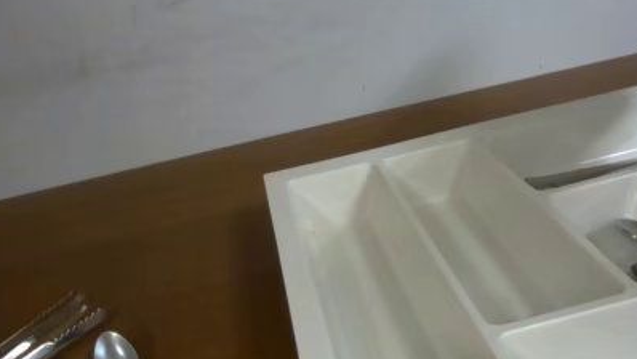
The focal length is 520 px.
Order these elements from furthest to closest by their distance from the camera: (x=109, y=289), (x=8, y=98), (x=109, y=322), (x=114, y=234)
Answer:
(x=8, y=98)
(x=114, y=234)
(x=109, y=289)
(x=109, y=322)

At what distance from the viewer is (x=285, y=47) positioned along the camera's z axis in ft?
1.94

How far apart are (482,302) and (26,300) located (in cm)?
36.4

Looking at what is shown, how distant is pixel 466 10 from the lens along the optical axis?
0.60 metres

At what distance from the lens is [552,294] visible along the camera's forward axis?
31.6 centimetres

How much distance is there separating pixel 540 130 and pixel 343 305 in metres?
0.23

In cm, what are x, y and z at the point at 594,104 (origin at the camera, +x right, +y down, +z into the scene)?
(23.4, -6.3, 44.5)

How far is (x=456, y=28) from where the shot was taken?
611 millimetres

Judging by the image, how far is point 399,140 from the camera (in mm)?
561

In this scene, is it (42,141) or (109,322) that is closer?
(109,322)

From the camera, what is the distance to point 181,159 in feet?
2.03

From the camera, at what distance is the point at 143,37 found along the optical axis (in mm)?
562

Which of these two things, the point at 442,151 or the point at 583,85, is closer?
the point at 442,151

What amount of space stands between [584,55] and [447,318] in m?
0.50

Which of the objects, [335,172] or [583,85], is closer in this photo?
[335,172]

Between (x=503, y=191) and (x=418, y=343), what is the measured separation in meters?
0.13

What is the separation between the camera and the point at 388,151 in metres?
0.44

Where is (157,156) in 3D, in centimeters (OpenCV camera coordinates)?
(-19.1, -2.7, 62.0)

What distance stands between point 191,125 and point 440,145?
308 millimetres

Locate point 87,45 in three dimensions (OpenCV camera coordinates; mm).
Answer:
(-244, -140, 557)

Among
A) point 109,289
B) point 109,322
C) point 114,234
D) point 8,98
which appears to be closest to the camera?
point 109,322

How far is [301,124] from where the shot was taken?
630 mm

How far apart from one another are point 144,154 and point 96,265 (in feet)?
0.64
